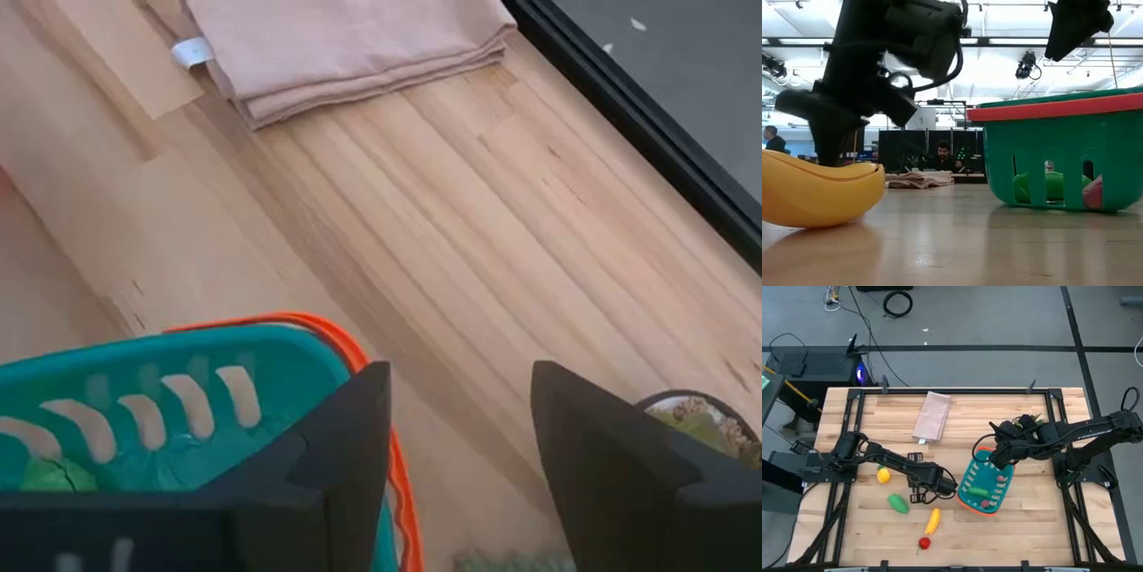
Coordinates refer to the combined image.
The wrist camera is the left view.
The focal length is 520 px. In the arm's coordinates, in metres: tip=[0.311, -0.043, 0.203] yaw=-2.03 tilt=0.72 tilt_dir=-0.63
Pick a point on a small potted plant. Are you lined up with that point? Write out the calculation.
Small potted plant: at (710, 430)
Going straight down, the gripper lands at: (385, 440)
Error right in the image ≈ 0.170 m
Error up in the image ≈ 0.002 m
Image right, in the arm's axes = (cos(yaw), sin(yaw)) = (cos(-2.03), sin(-2.03)) = (-0.443, -0.896)
Image up, in the arm's axes = (-sin(yaw), cos(yaw)) = (0.896, -0.443)
Move = error right × image right + error up × image up = 0.170 × (-0.443, -0.896) + 0.002 × (0.896, -0.443) = (-0.074, -0.153) m
New position = tip + move = (0.311, -0.043) + (-0.074, -0.153) = (0.237, -0.196) m
Length of the move = √((-0.074)² + (-0.153)²) = 0.170 m
Lined up (within 0.02 m)? 0.170 ≥ 0.02, so no
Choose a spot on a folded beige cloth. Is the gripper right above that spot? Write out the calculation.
Folded beige cloth: at (345, 47)
Going straight down, the gripper lands at: (385, 440)
Error right in the image ≈ -0.039 m
Error up in the image ≈ 0.284 m
Image right, in the arm's axes = (cos(yaw), sin(yaw)) = (cos(-2.03), sin(-2.03)) = (-0.443, -0.896)
Image up, in the arm's axes = (-sin(yaw), cos(yaw)) = (0.896, -0.443)
Move = error right × image right + error up × image up = -0.039 × (-0.443, -0.896) + 0.284 × (0.896, -0.443) = (0.272, -0.091) m
New position = tip + move = (0.311, -0.043) + (0.272, -0.091) = (0.583, -0.134) m
Length of the move = √(0.272² + (-0.091)²) = 0.287 m
Lined up (within 0.02 m)? 0.287 ≥ 0.02, so no
